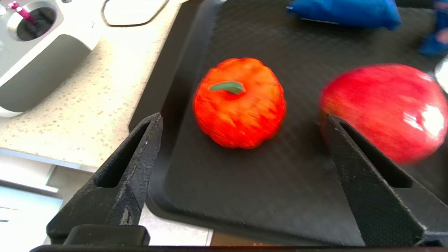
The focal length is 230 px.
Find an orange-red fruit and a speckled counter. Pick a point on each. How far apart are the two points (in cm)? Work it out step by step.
Orange-red fruit: at (239, 103), depth ≈ 18.0 cm
Speckled counter: at (87, 116), depth ≈ 26.5 cm
Offset in the image plane ≈ 17.3 cm
Depth offset = 26.5 − 18.0 = 8.5 cm
Total distance = √(offset in the image plane² + depth offset²) = √(17.3² + 8.5²) = 19.3 cm
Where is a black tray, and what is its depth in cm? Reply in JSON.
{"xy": [245, 196], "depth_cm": 20.6}
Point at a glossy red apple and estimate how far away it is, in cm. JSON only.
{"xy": [384, 108], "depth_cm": 15.3}
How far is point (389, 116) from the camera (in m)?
0.151
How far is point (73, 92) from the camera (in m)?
0.280
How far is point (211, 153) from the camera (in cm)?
22.9
